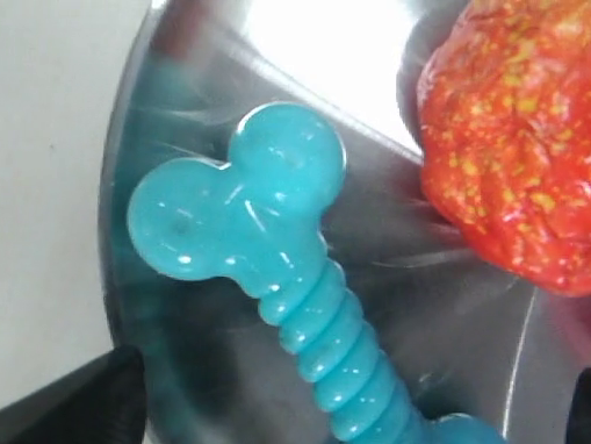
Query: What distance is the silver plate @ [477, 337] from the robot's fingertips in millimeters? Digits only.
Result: 75
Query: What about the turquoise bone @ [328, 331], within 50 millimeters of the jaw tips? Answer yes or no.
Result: yes
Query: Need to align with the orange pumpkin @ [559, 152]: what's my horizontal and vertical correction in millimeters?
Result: 44 right and 51 up
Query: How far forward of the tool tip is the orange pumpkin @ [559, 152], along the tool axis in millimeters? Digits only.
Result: 22
